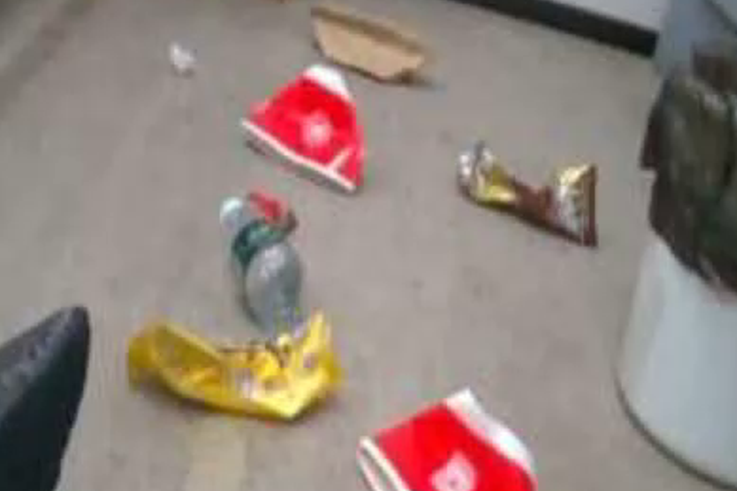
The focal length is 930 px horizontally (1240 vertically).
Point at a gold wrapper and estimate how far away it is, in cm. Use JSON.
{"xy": [283, 376], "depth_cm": 79.4}
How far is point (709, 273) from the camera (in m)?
0.810
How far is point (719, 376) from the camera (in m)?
0.832
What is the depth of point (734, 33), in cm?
155.5
